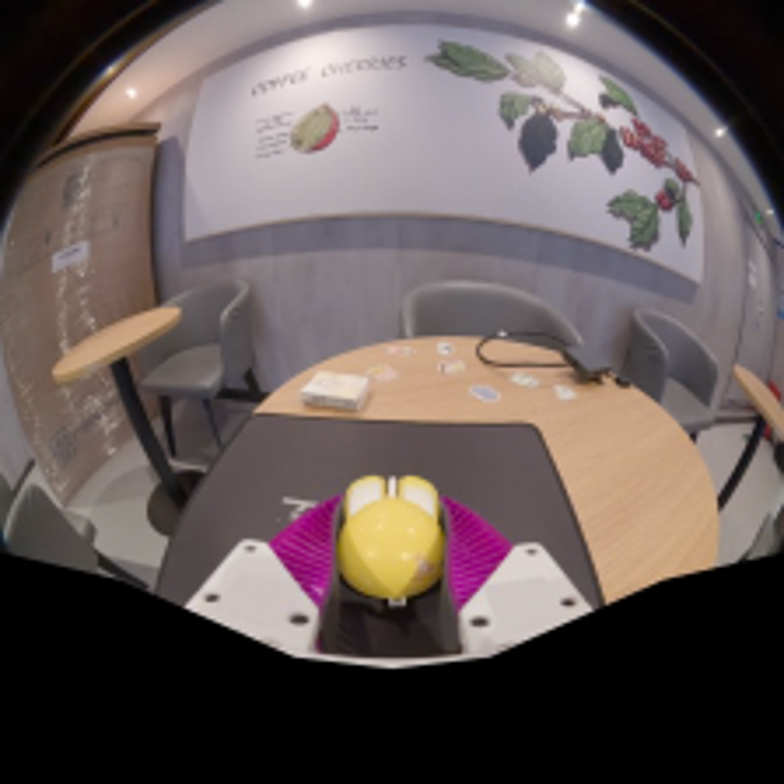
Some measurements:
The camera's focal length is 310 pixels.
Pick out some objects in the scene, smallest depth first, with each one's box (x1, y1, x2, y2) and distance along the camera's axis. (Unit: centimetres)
black mat: [158, 416, 602, 606]; 23.0 cm
small round wooden table: [259, 336, 718, 602]; 28.8 cm
black power adapter: [560, 346, 612, 382]; 36.2 cm
white paper piece: [511, 371, 539, 388]; 38.7 cm
gray chair: [402, 280, 581, 350]; 106.9 cm
gray chair: [136, 280, 262, 455]; 154.0 cm

